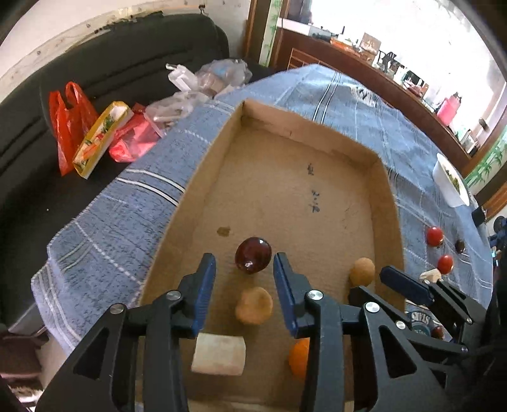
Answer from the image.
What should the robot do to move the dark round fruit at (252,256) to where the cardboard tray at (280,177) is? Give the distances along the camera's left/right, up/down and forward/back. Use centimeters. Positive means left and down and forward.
[-3.3, -6.5, +7.5]
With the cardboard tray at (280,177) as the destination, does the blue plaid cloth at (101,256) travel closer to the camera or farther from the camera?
farther
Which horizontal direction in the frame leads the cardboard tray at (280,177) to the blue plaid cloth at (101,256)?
left
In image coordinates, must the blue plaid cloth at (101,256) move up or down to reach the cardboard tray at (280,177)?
up
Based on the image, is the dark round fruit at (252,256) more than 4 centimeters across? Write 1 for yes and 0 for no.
0
